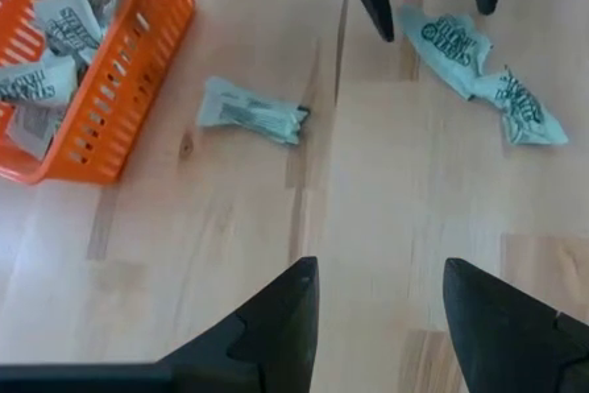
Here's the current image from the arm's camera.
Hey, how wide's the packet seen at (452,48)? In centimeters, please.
3.3 centimeters
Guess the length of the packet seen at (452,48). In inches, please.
1.9 inches
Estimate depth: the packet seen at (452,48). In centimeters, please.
22.1 centimeters
